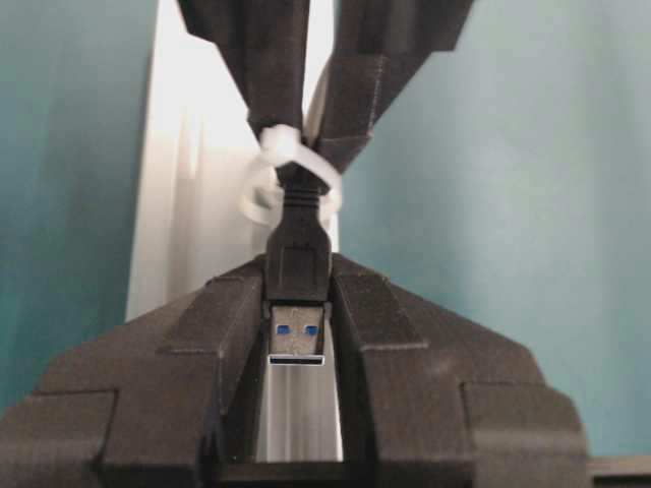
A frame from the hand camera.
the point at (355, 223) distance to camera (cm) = 21.5
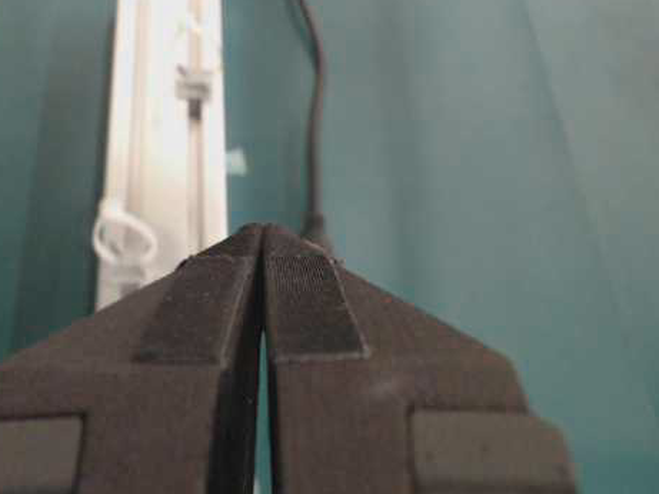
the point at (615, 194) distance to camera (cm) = 49.2
